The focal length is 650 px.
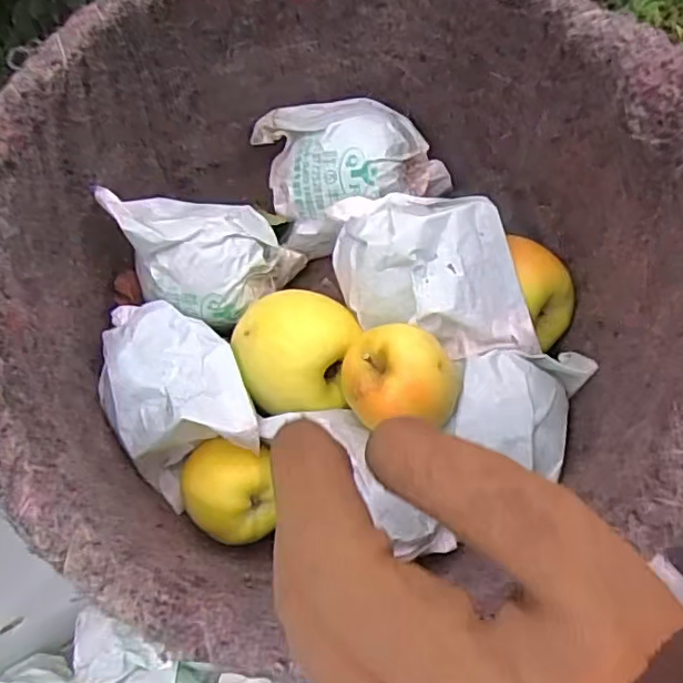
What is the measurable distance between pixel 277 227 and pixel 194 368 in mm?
133

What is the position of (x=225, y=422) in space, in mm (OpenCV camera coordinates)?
(-66, 46, 368)

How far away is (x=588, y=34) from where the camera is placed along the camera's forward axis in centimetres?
34.3

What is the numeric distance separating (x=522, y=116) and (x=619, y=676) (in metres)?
0.361

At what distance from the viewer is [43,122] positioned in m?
0.356

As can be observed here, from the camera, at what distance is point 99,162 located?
1.345ft

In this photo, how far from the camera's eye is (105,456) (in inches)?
15.05

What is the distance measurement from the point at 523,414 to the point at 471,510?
219mm

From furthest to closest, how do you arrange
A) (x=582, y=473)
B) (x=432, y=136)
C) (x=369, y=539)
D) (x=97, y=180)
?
(x=432, y=136) > (x=97, y=180) > (x=582, y=473) > (x=369, y=539)

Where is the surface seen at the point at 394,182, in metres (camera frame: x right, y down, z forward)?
(0.036, -0.108, 0.443)

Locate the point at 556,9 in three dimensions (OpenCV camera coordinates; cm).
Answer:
(11.6, -18.0, 35.2)

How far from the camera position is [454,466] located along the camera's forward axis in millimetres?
172

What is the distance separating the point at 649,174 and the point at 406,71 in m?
0.192

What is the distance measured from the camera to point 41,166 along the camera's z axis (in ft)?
1.193

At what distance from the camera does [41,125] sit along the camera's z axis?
0.355m

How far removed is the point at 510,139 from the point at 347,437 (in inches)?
9.28

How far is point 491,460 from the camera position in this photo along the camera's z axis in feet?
0.577

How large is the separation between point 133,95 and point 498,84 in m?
0.235

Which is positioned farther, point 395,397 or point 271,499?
point 271,499

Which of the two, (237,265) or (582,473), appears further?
(237,265)

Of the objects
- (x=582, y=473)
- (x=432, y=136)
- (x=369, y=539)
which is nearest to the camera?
(x=369, y=539)

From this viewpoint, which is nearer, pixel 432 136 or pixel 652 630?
pixel 652 630

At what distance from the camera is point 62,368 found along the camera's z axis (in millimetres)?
369
